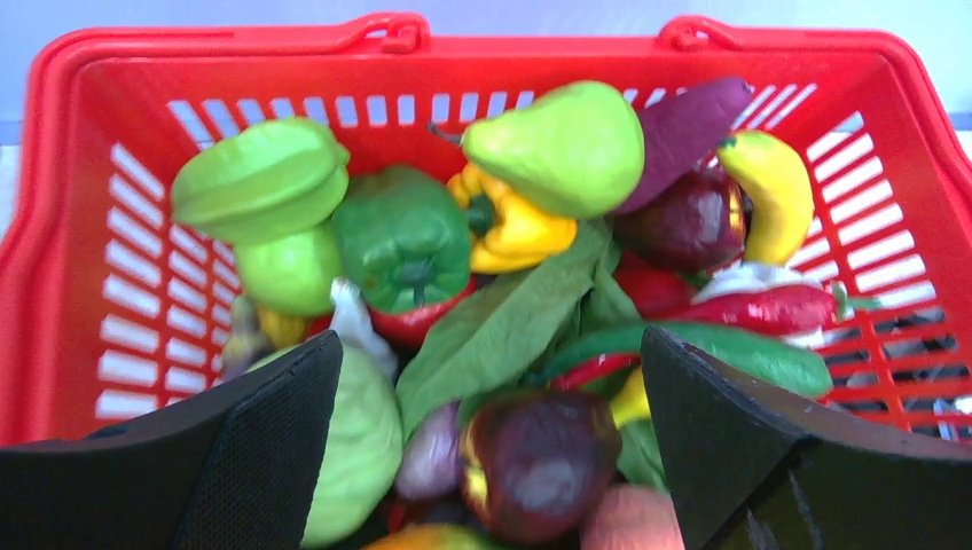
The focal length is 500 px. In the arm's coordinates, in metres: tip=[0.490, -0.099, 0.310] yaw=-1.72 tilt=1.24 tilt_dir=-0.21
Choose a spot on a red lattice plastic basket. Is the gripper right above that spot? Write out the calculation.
Red lattice plastic basket: at (119, 283)
Spot straight below the gripper: (457, 391)
Error right in the picture ≈ -0.154 m
Error up in the picture ≈ 0.037 m
Picture right, in the arm's axes = (cos(yaw), sin(yaw)) = (cos(-1.72), sin(-1.72)) = (-0.149, -0.989)
Picture up, in the arm's axes = (-sin(yaw), cos(yaw)) = (0.989, -0.149)
Move = error right × picture right + error up × picture up = -0.154 × (-0.149, -0.989) + 0.037 × (0.989, -0.149) = (0.060, 0.147) m
Goal = tip + move = (0.490, -0.099) + (0.060, 0.147) = (0.550, 0.048) m
Length of the move = √(0.060² + 0.147²) = 0.159 m
Lined up (within 0.02 m)? 0.159 ≥ 0.02, so no
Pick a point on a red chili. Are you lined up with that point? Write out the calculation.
Red chili: at (605, 363)
Spot straight below the gripper: (457, 391)
Error right in the picture ≈ 0.088 m
Error up in the picture ≈ 0.019 m
Picture right, in the arm's axes = (cos(yaw), sin(yaw)) = (cos(-1.72), sin(-1.72)) = (-0.149, -0.989)
Picture up, in the arm's axes = (-sin(yaw), cos(yaw)) = (0.989, -0.149)
Move = error right × picture right + error up × picture up = 0.088 × (-0.149, -0.989) + 0.019 × (0.989, -0.149) = (0.006, -0.090) m
Goal = tip + move = (0.490, -0.099) + (0.006, -0.090) = (0.496, -0.189) m
Length of the move = √(0.006² + (-0.090)²) = 0.090 m
Lined up (within 0.02 m)? 0.090 ≥ 0.02, so no
